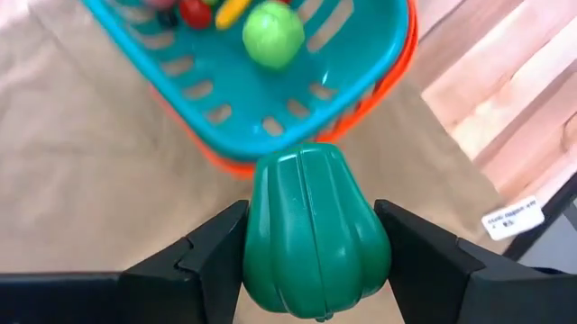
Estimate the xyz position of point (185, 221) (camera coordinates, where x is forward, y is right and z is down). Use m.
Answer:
(0.247, -0.089, 0.049)

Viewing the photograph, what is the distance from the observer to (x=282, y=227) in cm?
8.6

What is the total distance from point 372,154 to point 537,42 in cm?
22.9

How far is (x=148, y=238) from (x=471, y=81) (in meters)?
0.343

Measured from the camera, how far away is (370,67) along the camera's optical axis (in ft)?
0.623

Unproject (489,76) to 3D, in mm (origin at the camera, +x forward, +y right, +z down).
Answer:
(303, 209, -93)

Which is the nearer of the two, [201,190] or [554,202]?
[201,190]

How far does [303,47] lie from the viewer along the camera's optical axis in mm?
265

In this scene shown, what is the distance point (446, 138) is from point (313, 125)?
0.598 ft

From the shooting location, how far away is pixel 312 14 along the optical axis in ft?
0.844

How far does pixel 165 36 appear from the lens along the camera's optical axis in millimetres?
245

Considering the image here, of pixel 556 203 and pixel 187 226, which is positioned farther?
pixel 556 203

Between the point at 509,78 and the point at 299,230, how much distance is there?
0.339 metres

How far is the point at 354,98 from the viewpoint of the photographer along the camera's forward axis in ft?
0.600

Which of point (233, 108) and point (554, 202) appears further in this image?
point (554, 202)

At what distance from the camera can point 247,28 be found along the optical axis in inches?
8.80

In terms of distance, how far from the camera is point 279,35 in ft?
0.745
